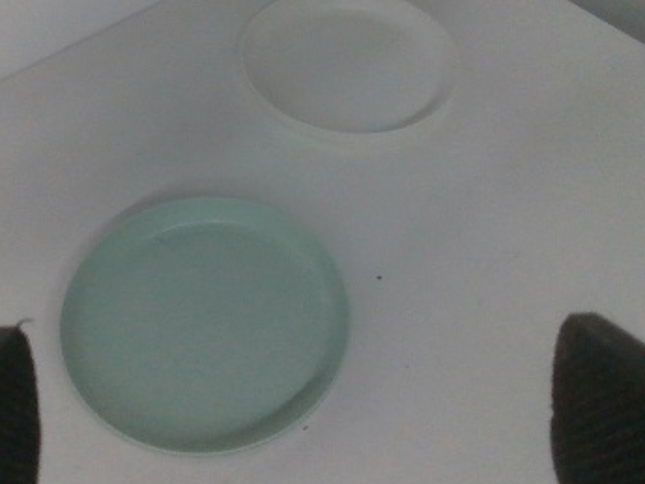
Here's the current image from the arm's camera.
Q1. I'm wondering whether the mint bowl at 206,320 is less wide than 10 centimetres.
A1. no

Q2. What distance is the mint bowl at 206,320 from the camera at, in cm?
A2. approx. 56.0 centimetres

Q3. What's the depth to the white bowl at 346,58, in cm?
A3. approx. 73.5 centimetres

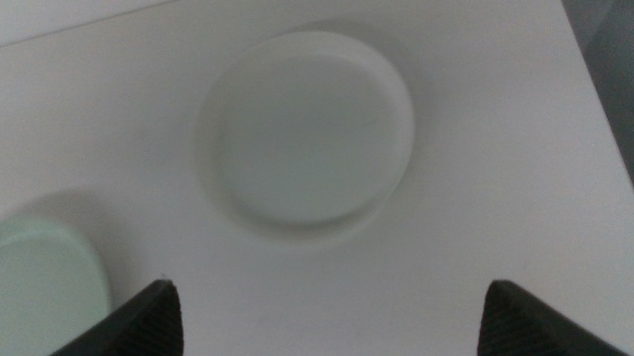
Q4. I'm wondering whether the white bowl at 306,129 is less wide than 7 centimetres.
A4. no

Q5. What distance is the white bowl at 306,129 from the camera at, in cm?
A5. approx. 41.6 centimetres

